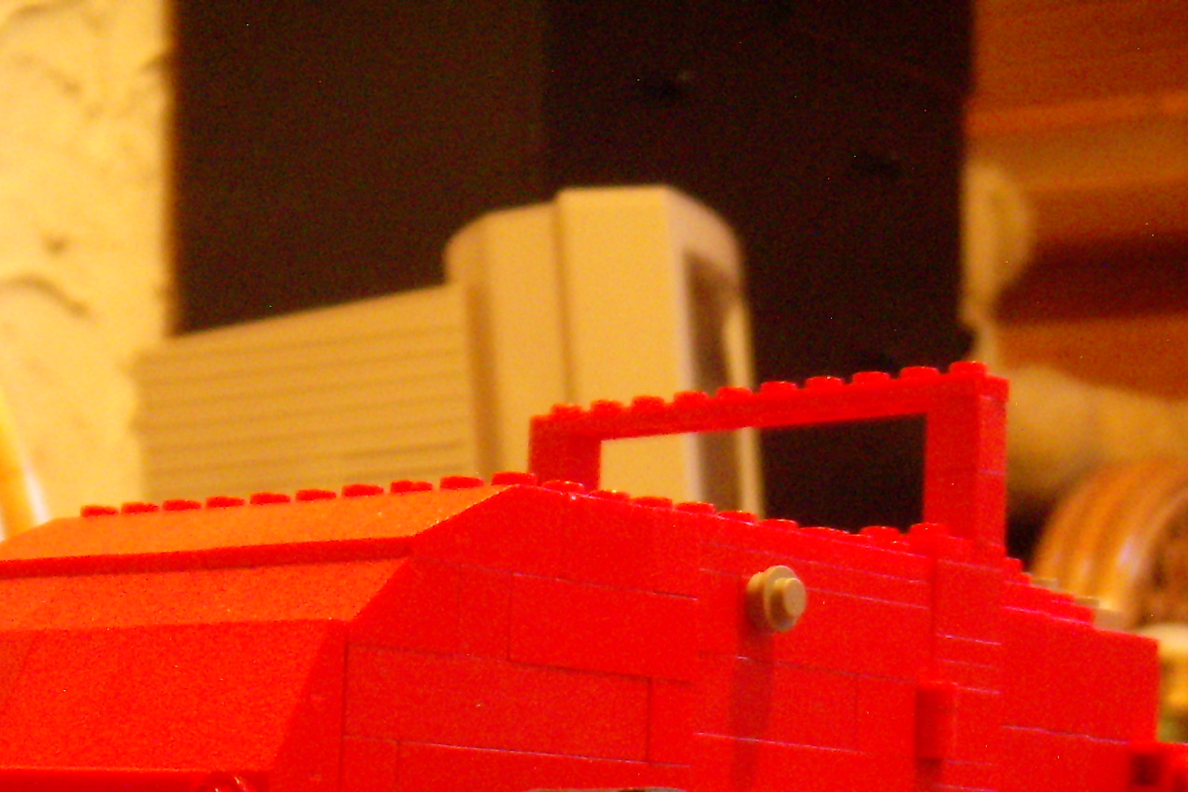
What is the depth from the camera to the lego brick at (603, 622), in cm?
33.2
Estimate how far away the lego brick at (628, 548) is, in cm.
33.6
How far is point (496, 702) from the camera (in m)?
0.316
